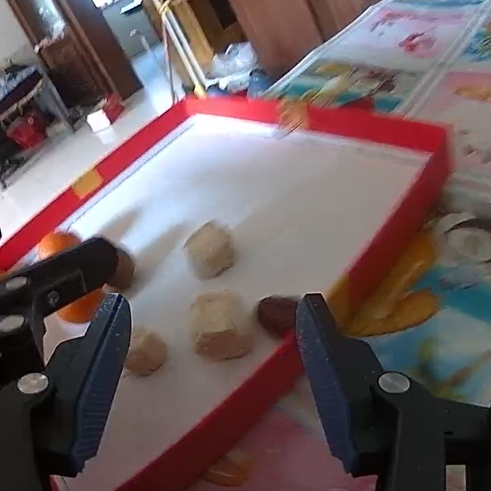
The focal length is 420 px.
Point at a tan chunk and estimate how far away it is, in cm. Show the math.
Location: (223, 333)
Endpoints: (191, 330), (250, 320)
Span in the image = √((250 - 191)² + (330 - 320)²) = 60 px
Real span ≈ 2.5 cm
Depth = focal length × real span / span in the image = 420 × 2.5 / 60 = 17.5 cm
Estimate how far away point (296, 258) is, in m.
0.208
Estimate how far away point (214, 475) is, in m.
0.137
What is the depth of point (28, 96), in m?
3.355
